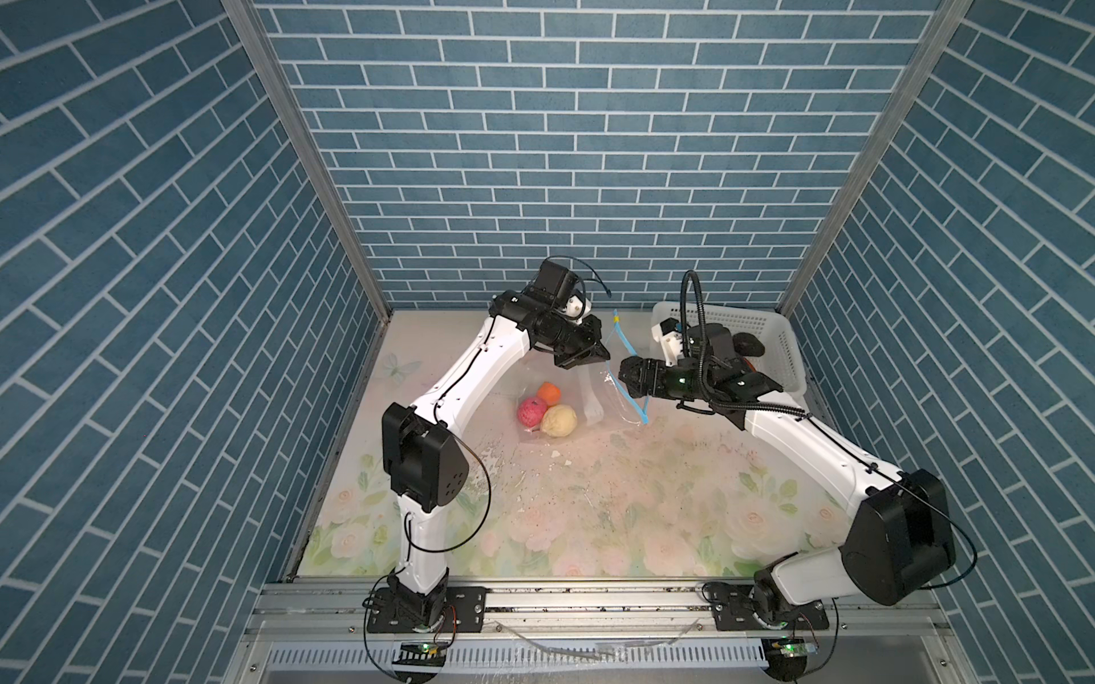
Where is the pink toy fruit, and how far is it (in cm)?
(530, 412), 94.6 cm
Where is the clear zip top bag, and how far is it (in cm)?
(556, 403), 96.1 cm
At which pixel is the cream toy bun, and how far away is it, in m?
(558, 420), 0.941 m
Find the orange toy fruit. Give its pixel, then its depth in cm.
(551, 395), 98.5 cm
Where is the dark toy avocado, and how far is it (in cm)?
(745, 343), 109.2 cm
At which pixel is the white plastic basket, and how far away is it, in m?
(783, 366), 1.035 m
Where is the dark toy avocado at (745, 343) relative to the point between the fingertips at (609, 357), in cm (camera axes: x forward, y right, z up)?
27.8, 38.1, 2.8
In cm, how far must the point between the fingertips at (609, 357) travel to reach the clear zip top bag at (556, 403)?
21.2
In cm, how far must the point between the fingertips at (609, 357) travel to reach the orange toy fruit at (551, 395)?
22.8
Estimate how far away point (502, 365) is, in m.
0.57
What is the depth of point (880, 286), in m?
0.90
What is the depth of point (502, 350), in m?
0.56
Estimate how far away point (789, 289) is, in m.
1.21
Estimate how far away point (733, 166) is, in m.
0.93
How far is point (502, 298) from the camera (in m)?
0.61
